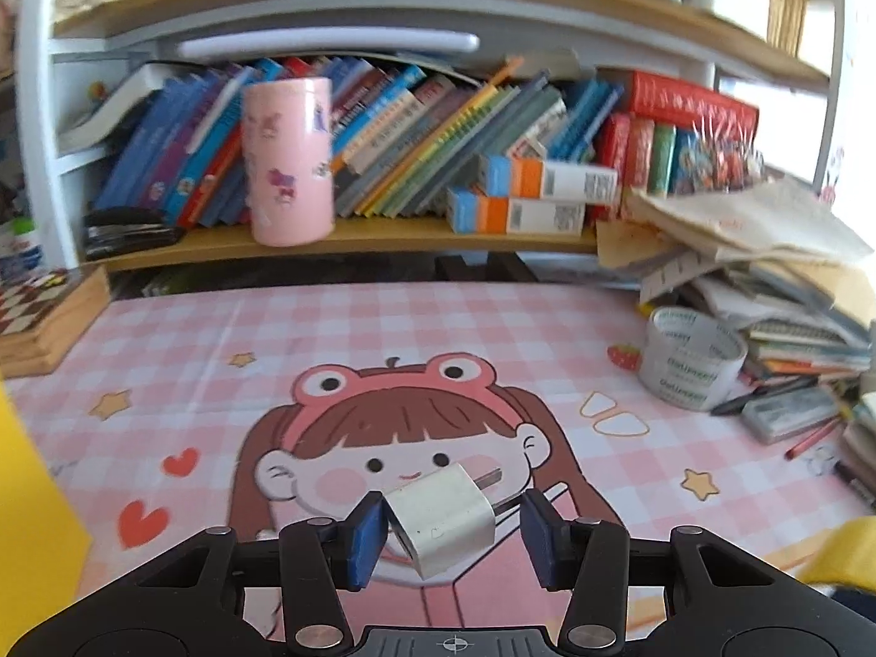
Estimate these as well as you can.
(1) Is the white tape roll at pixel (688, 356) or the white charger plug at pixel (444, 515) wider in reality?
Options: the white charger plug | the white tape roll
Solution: the white tape roll
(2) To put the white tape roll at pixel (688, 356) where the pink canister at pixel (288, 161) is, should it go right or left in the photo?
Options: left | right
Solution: left
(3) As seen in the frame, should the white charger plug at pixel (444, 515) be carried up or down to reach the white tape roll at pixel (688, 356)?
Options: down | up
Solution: up
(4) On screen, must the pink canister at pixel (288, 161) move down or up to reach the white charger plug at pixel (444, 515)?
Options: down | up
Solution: down
